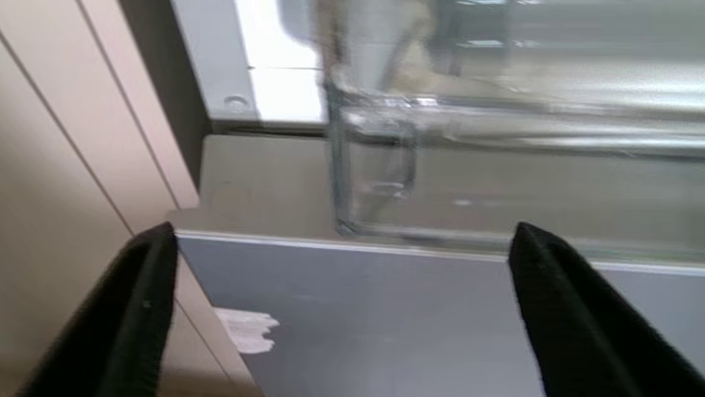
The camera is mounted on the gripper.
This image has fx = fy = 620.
viewer distance to the spot at <285, 62> (m) = 0.283
the spot at <604, 61> depth from viewpoint (m) = 0.290
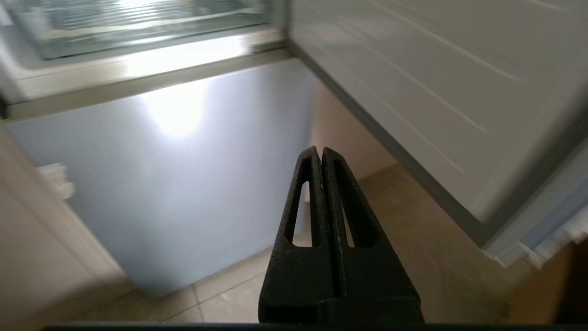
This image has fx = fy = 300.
viewer distance to the spot at <56, 109> (m) = 0.525
the spot at <474, 300> depth from viewpoint (m) = 1.061
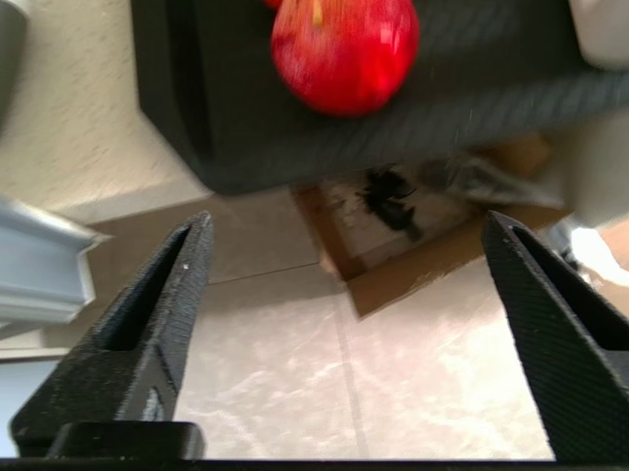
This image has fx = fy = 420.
viewer distance to the spot at <518, 426> (m) = 1.016
the spot at <234, 379> depth from viewpoint (m) = 1.102
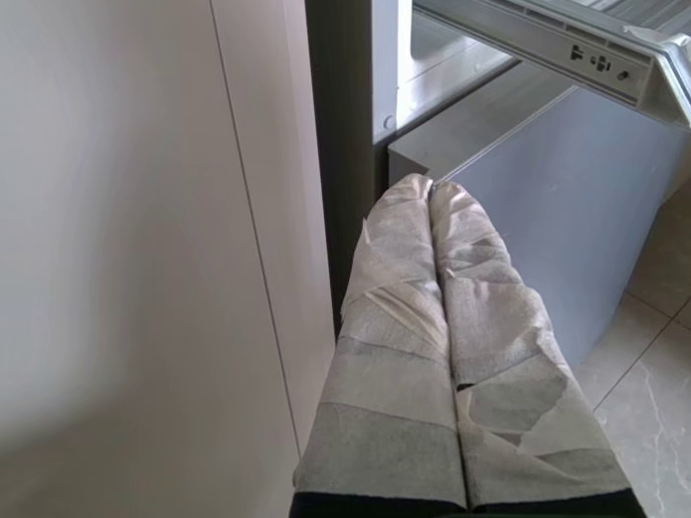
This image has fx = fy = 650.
viewer distance to the spot at <608, 329> (m) = 1.325
the spot at <639, 285> depth from viewpoint (m) = 1.392
